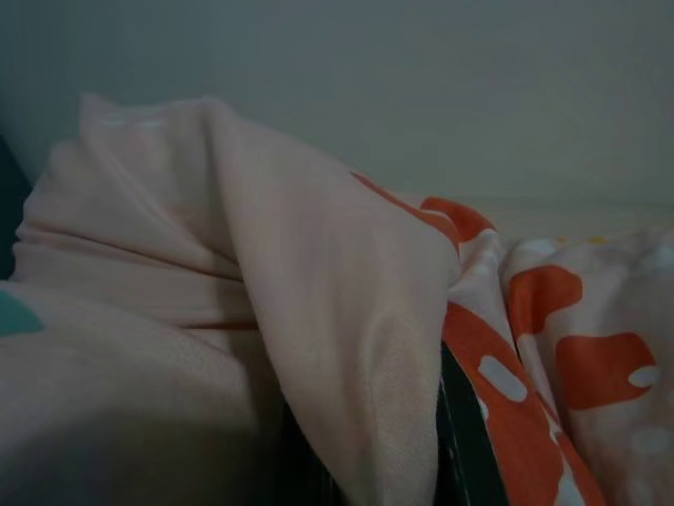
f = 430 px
range to pixel 204,331: 3.4 inches
sensor-to-pixel 78,173 distance: 4.1 inches
further back: pixel 547,318 or pixel 47,411: pixel 547,318
camera range to pixel 442,292: 3.3 inches
depth of pixel 553,438: 4.1 inches
depth reading for pixel 299,168: 3.5 inches
